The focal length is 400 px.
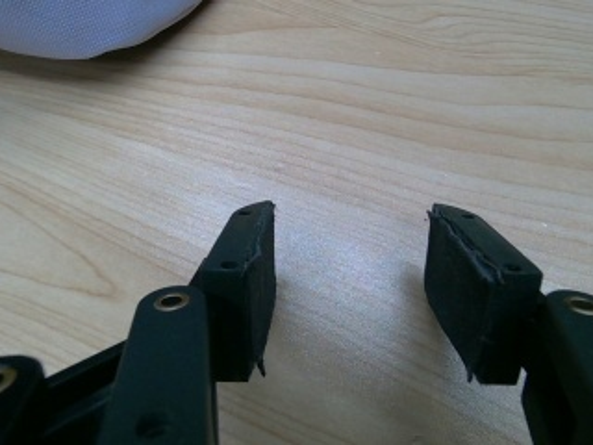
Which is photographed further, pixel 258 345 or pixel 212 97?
pixel 212 97

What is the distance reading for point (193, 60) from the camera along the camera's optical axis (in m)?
0.163

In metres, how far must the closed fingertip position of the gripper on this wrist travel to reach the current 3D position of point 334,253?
0.006

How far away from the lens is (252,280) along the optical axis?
72 millimetres

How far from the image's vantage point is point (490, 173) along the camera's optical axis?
126 millimetres

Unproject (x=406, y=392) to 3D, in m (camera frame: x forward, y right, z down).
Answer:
(0.095, 0.027, 0.041)

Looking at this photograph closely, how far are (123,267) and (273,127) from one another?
0.219 feet

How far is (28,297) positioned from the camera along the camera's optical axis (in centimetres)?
11.4

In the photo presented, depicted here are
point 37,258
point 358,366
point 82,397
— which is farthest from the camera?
point 37,258

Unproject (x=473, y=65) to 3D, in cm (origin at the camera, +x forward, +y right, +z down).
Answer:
(15.3, 6.9, -6.1)

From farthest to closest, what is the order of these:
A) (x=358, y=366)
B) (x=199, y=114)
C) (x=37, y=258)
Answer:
(x=199, y=114)
(x=37, y=258)
(x=358, y=366)

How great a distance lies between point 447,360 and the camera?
9.8 centimetres

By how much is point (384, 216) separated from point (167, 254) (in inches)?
2.55

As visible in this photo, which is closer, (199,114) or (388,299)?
(388,299)

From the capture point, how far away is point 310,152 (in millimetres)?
135

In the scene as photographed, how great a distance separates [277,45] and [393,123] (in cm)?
6.2

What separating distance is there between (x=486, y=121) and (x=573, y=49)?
5.9 cm

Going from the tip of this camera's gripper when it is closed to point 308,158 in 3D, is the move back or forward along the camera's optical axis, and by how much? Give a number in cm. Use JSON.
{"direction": "forward", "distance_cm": 2.2}

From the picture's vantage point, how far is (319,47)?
0.163m

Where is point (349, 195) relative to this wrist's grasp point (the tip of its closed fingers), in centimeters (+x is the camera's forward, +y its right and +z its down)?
(1.3, 0.2, -1.5)

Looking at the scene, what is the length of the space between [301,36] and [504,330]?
143 millimetres

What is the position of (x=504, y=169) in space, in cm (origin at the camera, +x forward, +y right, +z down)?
(12.7, 6.8, -1.7)

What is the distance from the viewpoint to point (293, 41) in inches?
6.53

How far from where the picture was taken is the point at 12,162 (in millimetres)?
140

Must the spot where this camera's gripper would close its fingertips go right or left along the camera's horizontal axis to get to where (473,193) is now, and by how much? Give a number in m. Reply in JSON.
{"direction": "right", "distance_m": 0.040}

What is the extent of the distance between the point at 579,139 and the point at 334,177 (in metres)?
0.085

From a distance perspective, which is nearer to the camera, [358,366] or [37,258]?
[358,366]
